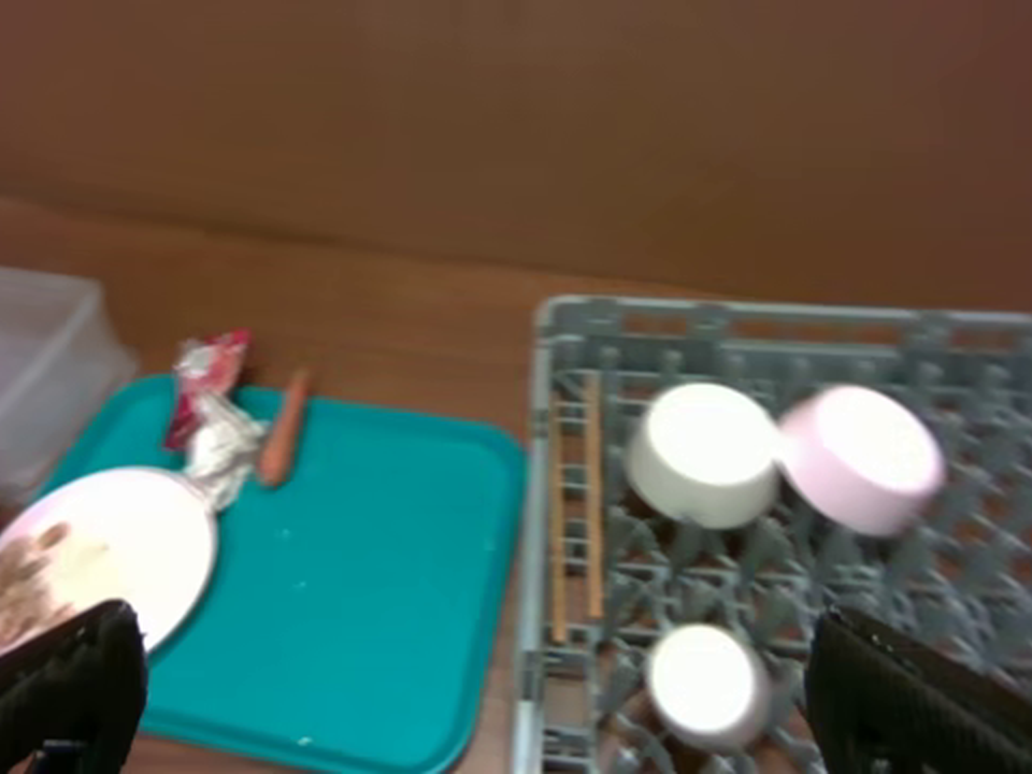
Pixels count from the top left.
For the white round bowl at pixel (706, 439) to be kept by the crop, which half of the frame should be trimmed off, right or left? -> left
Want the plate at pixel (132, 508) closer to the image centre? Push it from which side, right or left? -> left
